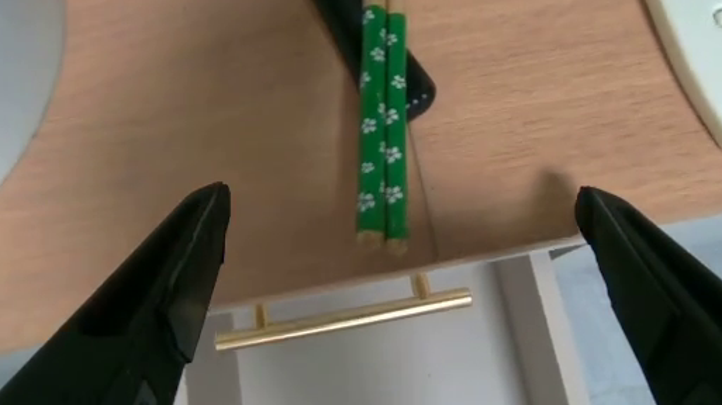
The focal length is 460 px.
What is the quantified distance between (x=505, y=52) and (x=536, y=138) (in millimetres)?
33

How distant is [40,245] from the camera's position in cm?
15.1

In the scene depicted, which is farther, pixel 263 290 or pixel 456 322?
pixel 456 322

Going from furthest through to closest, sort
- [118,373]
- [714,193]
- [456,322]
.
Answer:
[456,322], [714,193], [118,373]

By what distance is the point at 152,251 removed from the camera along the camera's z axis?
9.3 cm

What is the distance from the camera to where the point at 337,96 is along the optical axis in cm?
15.9

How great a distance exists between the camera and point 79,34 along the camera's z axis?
0.174 m

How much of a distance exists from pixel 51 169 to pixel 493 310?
462 millimetres

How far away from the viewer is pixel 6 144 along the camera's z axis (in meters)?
0.156

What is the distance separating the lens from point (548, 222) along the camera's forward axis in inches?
5.70

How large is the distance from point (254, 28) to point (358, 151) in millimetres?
62

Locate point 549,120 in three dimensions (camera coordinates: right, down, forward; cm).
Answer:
(6.3, -2.7, 15.1)

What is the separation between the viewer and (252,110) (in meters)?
0.160

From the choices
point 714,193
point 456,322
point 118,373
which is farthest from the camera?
point 456,322

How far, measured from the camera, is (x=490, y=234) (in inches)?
5.72

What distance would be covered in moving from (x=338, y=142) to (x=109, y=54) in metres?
0.093

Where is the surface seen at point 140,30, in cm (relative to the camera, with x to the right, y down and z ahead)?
(-8.2, -6.4, 17.3)

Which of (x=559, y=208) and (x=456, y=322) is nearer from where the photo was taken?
(x=559, y=208)

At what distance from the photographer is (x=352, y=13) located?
0.162 m

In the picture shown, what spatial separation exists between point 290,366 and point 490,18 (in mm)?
460

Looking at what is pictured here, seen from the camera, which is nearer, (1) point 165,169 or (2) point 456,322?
(1) point 165,169

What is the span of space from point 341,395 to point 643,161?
0.451m

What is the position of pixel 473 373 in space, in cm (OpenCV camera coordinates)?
(12.7, 19.2, 50.7)
